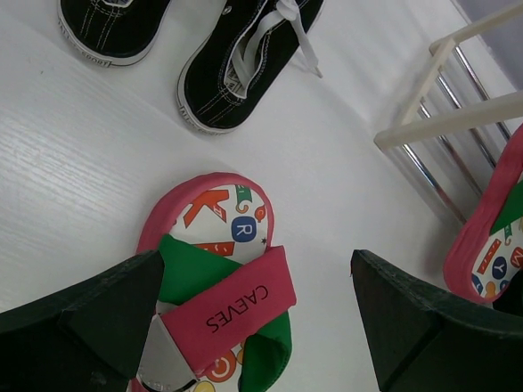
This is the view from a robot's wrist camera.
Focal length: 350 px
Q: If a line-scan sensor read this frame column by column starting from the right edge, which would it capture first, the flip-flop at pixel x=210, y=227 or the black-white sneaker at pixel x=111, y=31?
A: the flip-flop
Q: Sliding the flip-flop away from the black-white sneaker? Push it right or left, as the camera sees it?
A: right
